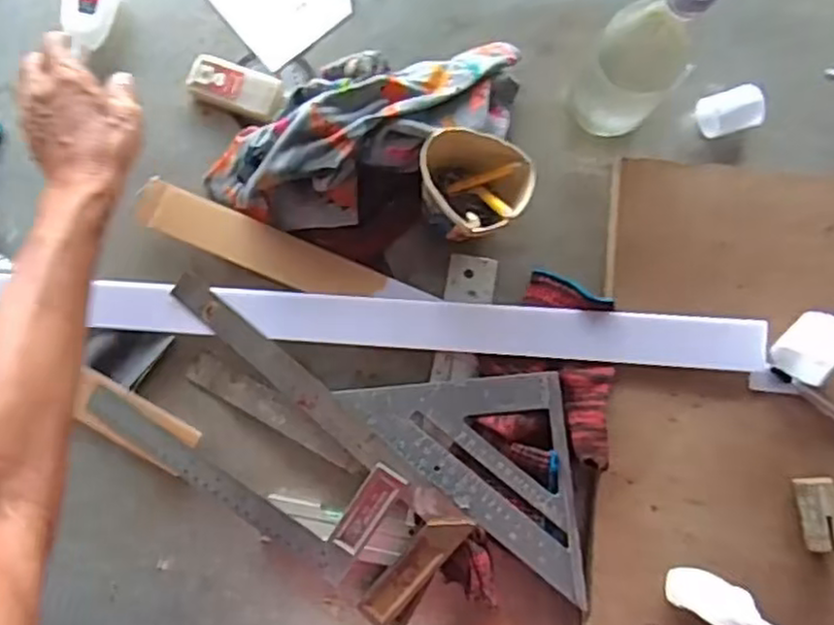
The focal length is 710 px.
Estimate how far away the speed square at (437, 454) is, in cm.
54.8
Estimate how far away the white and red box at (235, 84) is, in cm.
61.7
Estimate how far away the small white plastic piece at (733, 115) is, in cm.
58.3
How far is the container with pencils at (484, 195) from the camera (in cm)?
55.5
